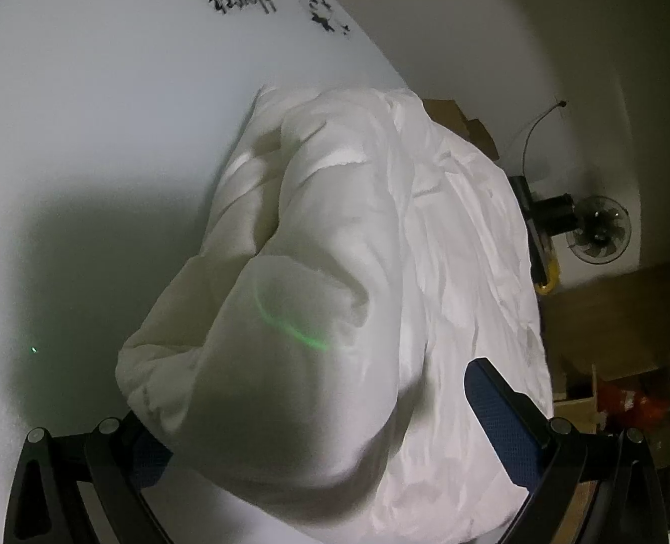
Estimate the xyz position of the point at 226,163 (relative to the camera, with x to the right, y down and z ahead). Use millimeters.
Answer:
(-52, -53, 138)

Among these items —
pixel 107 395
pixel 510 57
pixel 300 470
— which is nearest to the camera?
pixel 300 470

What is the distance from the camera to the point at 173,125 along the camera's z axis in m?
0.121

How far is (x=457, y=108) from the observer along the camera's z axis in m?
1.149

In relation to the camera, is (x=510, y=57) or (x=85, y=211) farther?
(x=510, y=57)

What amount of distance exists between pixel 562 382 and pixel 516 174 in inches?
51.63

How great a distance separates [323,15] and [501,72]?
4.836ft

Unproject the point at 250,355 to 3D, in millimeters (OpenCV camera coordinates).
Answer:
(-19, 18, 65)

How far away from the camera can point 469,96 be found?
136.0cm

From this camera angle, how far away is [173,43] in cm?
12.3

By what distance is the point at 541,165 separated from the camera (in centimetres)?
148.6

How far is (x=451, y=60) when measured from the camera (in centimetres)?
124.4

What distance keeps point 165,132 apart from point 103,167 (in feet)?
0.118

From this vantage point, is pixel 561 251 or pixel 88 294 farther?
pixel 561 251

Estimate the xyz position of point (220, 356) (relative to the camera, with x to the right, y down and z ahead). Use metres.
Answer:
(-0.026, 0.019, 0.066)

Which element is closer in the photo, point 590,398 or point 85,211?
point 85,211

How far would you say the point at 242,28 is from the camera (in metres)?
0.166

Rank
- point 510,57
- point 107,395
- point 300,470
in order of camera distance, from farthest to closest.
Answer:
point 510,57 → point 107,395 → point 300,470

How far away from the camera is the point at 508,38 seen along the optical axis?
1.040 metres

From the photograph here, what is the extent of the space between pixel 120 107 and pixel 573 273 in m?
2.772

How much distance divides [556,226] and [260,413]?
183.7 centimetres

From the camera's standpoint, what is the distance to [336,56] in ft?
0.840

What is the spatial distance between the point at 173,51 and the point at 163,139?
2.50 inches
